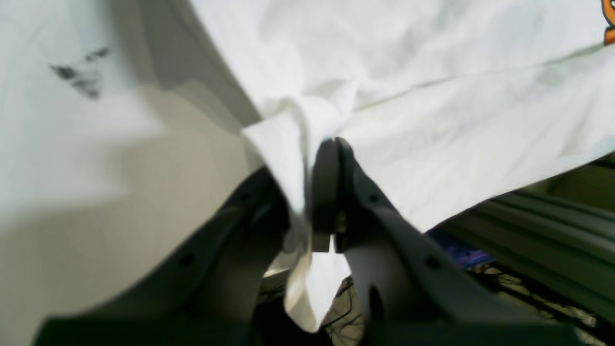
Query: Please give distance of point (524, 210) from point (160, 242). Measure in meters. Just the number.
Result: 0.317
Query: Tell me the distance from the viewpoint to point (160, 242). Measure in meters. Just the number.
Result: 0.108
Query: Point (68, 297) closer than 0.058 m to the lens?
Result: No.
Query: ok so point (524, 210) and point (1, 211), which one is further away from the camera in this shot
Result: point (524, 210)
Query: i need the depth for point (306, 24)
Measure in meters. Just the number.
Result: 0.109
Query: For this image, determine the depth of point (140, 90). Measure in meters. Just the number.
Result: 0.093
